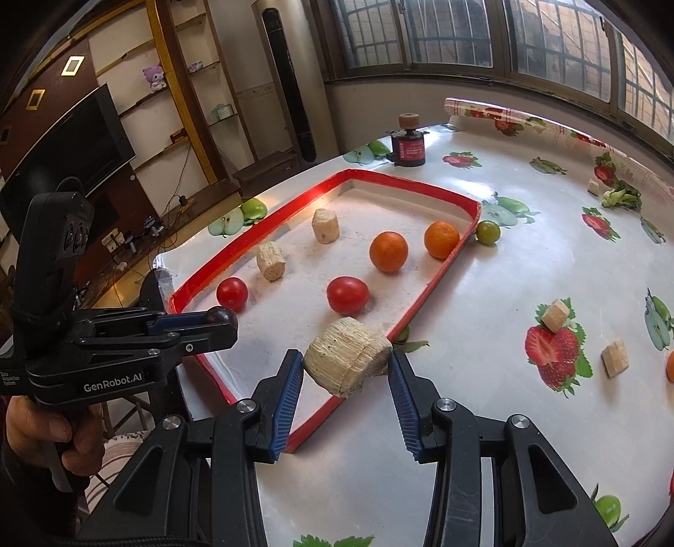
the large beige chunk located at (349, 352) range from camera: 11 cm
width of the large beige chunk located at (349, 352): 3 cm
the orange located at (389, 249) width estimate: 3 cm
